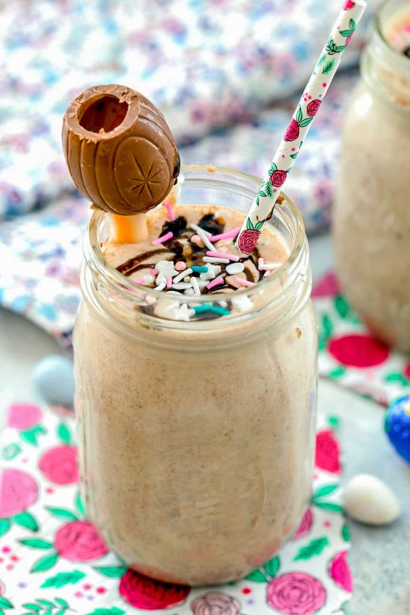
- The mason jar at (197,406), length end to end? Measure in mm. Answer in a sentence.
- Based on the photo, the length of the mason jar at (197,406) is estimated at 131 mm.
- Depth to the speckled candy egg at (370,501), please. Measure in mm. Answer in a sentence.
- The speckled candy egg at (370,501) sits 505 mm from the camera.
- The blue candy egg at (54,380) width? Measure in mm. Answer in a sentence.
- The true width of the blue candy egg at (54,380) is 16 mm.
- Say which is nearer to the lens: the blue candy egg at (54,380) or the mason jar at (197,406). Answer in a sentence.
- For the blue candy egg at (54,380) versus the mason jar at (197,406), closer to the camera is the mason jar.
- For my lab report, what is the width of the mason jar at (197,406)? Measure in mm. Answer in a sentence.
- To fit around the mason jar at (197,406), the fingers should spread 75 mm.
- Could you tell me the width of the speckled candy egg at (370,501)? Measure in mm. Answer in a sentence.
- The width across the speckled candy egg at (370,501) works out to 16 mm.
